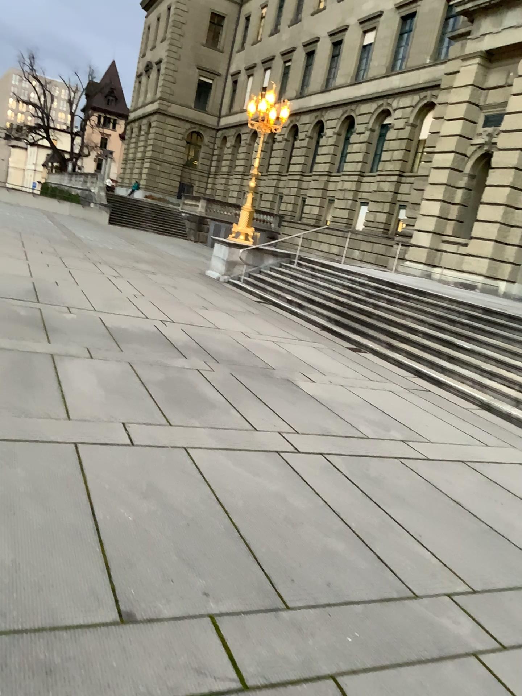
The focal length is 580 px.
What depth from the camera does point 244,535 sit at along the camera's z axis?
3078mm

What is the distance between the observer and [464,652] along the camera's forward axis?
2.53 meters

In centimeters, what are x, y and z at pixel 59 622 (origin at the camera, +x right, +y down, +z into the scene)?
(-75, 106, 217)

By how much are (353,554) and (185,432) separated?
5.59 feet

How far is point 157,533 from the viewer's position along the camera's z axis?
2912 mm

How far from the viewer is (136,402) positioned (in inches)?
186

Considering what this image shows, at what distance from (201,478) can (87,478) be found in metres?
0.72

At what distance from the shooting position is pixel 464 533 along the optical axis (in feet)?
12.4

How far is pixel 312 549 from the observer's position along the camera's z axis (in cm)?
311

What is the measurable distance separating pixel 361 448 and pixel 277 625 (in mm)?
2630

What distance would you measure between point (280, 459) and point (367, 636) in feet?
6.12

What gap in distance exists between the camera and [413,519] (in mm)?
3779

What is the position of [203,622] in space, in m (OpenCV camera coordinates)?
(-0.23, 1.15, 2.35)

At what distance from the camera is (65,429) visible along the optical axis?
12.8 ft

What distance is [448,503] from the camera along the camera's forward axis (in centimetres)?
420

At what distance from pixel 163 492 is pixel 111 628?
1.17 metres

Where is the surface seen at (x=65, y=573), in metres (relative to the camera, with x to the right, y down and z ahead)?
(-0.83, 0.99, 2.45)
